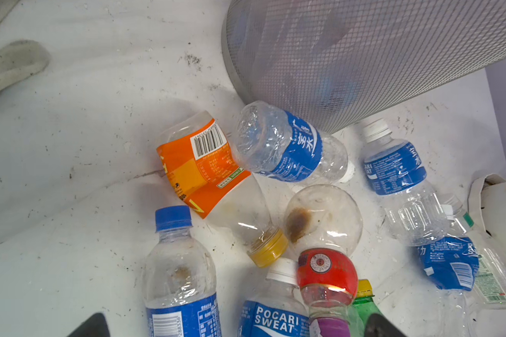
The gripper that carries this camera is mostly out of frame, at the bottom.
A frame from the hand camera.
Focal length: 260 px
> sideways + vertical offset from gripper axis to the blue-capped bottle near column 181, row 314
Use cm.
Move the gripper 4.1 centimetres to the left and 7.8 centimetres down.
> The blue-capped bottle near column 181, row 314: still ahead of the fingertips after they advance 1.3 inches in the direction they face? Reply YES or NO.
YES.
